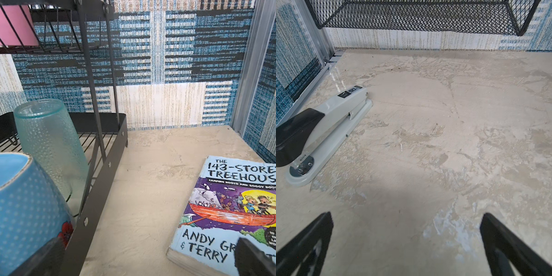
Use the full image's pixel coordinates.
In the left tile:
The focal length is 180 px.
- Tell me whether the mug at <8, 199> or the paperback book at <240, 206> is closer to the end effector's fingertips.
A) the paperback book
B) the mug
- B
